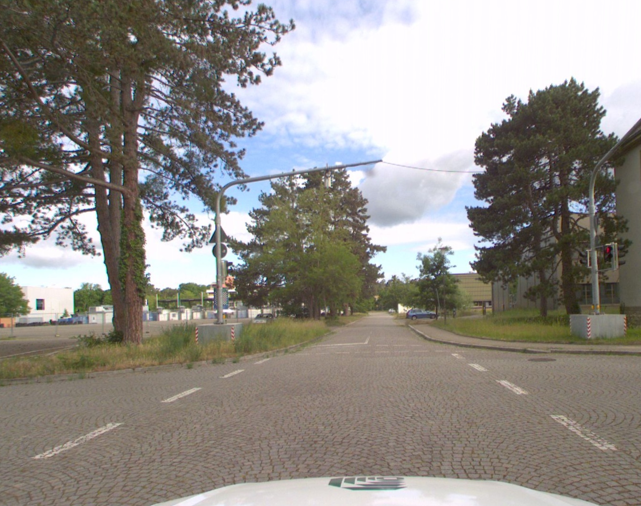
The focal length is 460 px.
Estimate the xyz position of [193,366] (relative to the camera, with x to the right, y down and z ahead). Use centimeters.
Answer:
(-366, 330, 1354)

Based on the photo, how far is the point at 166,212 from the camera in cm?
2407

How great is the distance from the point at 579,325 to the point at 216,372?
13207mm

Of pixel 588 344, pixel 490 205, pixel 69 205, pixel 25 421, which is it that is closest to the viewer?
pixel 25 421

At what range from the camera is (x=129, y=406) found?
25.4 feet

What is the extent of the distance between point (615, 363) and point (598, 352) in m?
4.08

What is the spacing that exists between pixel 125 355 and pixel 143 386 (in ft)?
16.5

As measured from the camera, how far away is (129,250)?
1767 cm

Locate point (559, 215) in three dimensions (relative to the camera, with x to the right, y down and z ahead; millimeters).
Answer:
(18966, -2890, 35444)

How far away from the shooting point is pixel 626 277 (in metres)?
30.7

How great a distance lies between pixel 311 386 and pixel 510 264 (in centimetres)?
2333

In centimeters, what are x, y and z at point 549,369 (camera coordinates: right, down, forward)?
(511, 256, 965)

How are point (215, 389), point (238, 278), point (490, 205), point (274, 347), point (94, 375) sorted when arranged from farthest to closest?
1. point (238, 278)
2. point (490, 205)
3. point (274, 347)
4. point (94, 375)
5. point (215, 389)

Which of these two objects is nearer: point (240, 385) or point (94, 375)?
point (240, 385)

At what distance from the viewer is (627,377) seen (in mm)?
8249

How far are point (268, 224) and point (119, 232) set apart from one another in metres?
36.8

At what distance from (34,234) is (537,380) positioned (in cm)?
2003

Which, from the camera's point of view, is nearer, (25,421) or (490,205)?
(25,421)

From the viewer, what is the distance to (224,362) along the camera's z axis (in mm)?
14287

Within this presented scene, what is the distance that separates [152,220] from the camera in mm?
24374

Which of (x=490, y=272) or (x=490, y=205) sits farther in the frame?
(x=490, y=205)

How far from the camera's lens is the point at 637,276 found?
29152 millimetres

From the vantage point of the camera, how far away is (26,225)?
19887 mm
